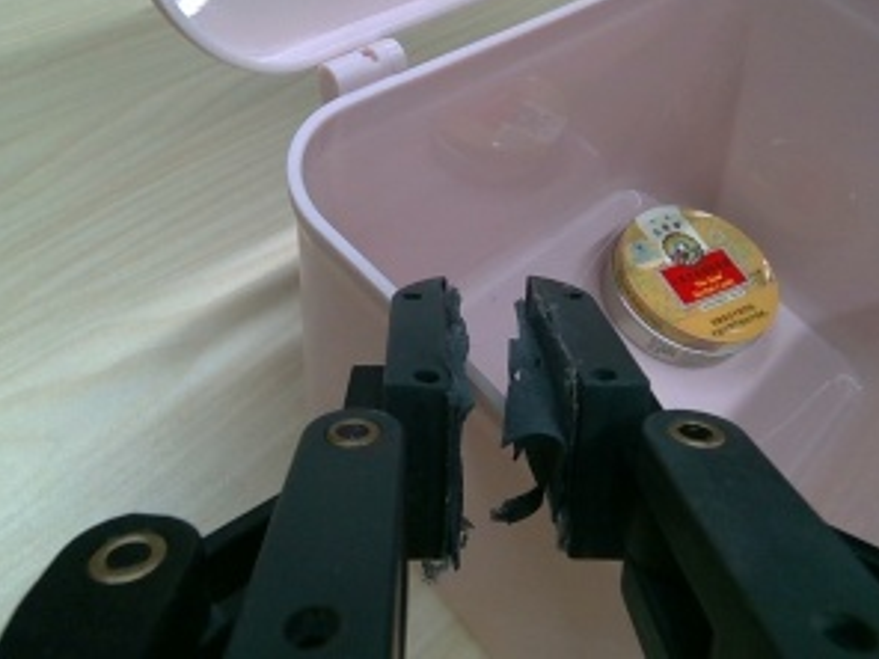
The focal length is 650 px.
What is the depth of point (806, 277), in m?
0.278
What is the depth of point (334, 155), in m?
0.144
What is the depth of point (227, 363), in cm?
23.8
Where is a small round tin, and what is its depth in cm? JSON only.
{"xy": [690, 277], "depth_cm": 26.5}
